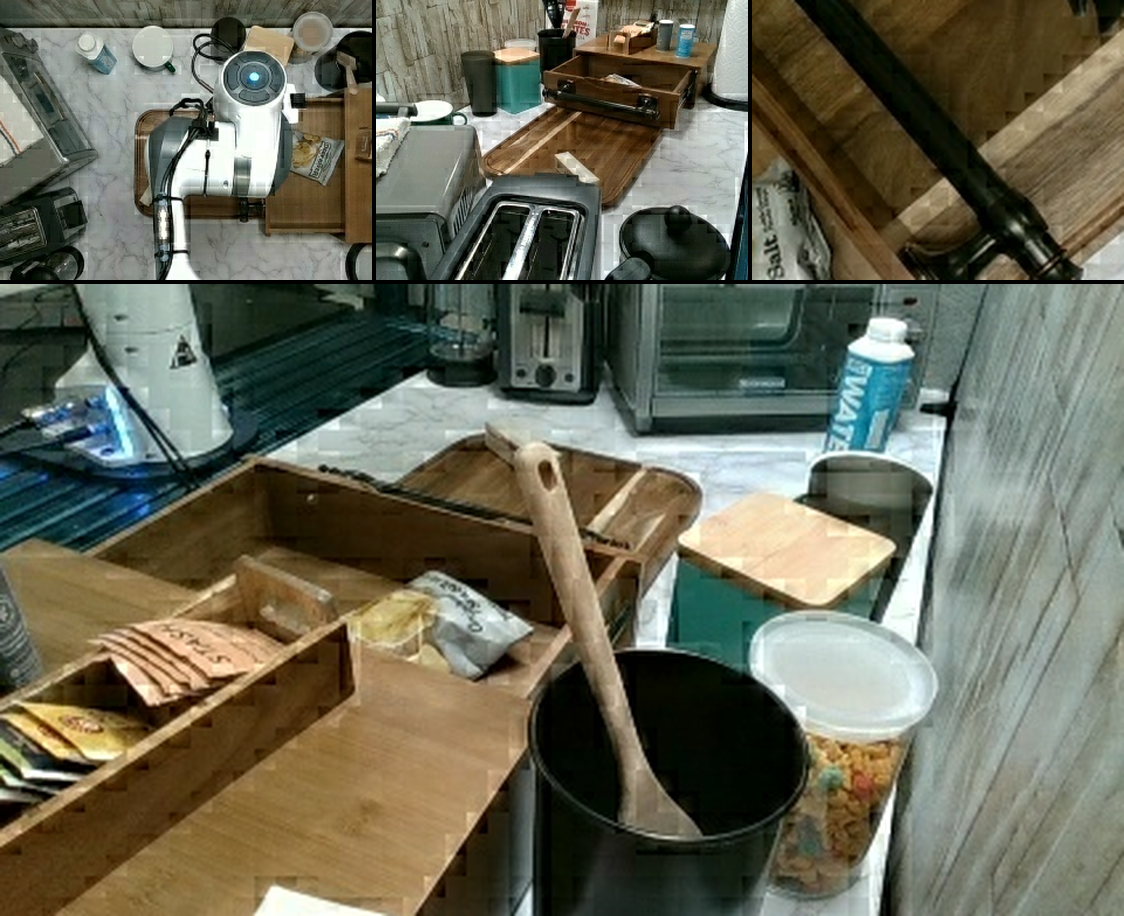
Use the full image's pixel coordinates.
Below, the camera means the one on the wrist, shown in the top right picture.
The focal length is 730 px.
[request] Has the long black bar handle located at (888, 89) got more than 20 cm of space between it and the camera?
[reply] yes
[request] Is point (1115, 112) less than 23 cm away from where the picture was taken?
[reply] no
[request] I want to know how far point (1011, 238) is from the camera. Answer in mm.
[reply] 362 mm
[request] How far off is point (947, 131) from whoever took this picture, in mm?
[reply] 376 mm
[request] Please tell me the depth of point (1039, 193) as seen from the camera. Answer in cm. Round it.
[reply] 44 cm
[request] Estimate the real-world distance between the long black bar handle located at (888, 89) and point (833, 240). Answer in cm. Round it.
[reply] 11 cm
